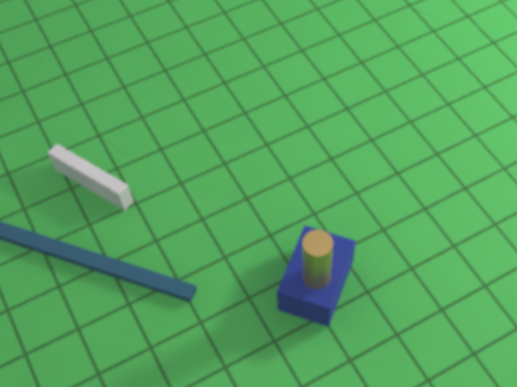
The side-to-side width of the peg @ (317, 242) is 0.021 m.
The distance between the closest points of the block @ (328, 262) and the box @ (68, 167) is 0.150 m.
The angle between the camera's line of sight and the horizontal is 56 deg.
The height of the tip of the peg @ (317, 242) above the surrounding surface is 0.051 m.
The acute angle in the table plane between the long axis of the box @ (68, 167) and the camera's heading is 51 deg.
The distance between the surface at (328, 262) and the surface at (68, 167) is 0.247 m.
